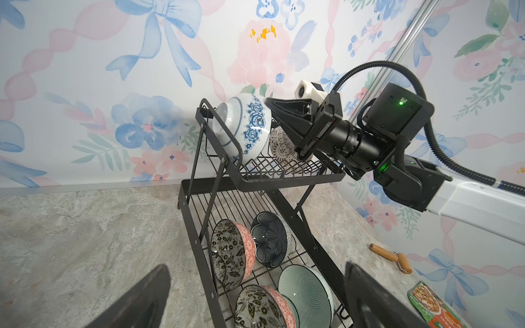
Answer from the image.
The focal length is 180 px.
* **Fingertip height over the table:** 30.0 cm
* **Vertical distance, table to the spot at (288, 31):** 42.7 cm
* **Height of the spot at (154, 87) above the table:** 22.8 cm
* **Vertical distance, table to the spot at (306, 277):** 8.9 cm
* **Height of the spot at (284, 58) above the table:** 37.2 cm
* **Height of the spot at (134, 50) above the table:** 28.5 cm
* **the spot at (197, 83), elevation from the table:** 25.6 cm
